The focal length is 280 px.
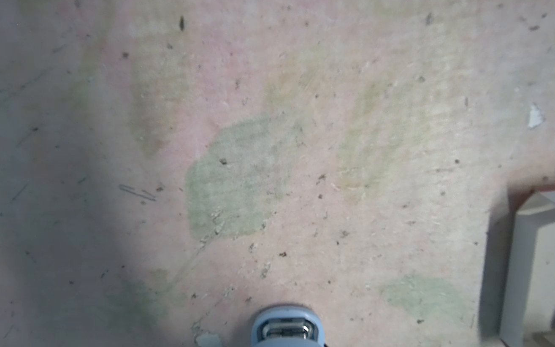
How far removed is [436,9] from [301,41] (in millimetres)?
38

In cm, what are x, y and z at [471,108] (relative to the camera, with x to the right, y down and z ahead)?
(6.0, -1.8, 8.9)

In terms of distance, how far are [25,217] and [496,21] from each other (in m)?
0.160

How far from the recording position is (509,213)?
96 millimetres

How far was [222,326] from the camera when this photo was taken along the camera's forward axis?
0.361ft

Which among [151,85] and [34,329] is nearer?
[151,85]

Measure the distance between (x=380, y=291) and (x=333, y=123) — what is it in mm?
63

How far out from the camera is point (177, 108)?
0.302ft

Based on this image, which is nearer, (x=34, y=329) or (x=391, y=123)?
(x=391, y=123)

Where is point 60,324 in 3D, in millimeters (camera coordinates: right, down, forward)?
(-87, 57, 112)

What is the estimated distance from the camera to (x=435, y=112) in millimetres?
90

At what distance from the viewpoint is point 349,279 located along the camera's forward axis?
10.4 centimetres

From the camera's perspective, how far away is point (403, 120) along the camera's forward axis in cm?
9.1

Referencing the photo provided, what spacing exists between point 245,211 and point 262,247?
1.4cm

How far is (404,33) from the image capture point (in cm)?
8.6

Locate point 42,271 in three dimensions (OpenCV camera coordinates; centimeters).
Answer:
(-8.8, 3.5, 10.6)

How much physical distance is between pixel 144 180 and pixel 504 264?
0.133m

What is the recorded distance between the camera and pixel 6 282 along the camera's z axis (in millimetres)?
108

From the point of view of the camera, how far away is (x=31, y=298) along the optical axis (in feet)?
0.358

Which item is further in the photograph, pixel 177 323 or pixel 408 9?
pixel 177 323

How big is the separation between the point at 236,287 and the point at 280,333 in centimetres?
2.4
